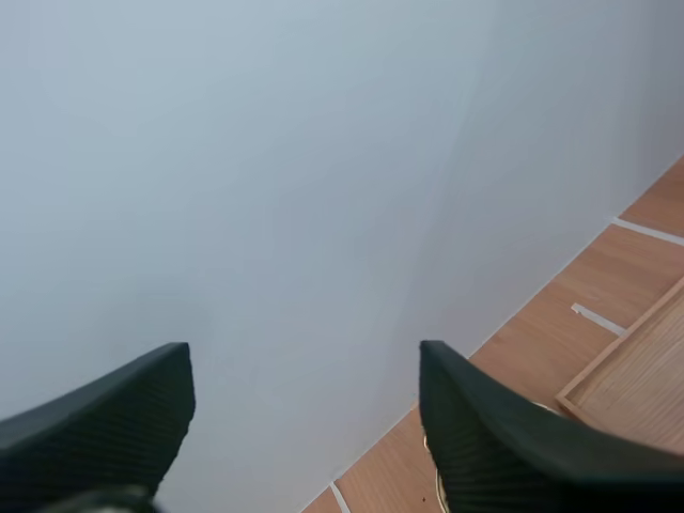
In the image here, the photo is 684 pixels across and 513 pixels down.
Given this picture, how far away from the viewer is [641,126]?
61.6cm

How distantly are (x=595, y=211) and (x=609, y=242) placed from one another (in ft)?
0.18

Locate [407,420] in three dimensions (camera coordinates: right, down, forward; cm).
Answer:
(9.1, 25.9, 64.1)

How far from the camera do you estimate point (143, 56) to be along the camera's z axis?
342mm

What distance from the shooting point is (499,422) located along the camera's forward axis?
6.9 centimetres

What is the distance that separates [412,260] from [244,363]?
0.803ft

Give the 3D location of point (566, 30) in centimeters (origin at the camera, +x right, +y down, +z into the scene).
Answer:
(26.6, -27.3, 50.1)

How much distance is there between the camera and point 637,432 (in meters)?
0.46

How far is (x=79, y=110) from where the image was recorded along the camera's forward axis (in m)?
0.34

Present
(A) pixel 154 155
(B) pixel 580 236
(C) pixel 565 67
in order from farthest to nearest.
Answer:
(B) pixel 580 236 → (C) pixel 565 67 → (A) pixel 154 155

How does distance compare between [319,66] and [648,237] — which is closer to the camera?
[319,66]

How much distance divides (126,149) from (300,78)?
0.17 m

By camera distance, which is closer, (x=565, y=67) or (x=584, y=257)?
(x=565, y=67)

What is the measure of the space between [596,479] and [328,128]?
1.361 feet

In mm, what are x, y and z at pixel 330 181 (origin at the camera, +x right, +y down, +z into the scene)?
(-20, -79, 453)

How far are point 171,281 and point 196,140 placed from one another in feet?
0.48

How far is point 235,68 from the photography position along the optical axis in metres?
0.37

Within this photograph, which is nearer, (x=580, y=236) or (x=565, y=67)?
(x=565, y=67)

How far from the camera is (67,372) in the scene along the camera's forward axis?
1.359 ft

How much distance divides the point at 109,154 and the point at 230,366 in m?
0.27

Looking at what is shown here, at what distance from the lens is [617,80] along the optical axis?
56.3 centimetres

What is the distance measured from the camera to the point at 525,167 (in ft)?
1.82

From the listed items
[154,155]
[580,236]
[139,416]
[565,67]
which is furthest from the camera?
[580,236]
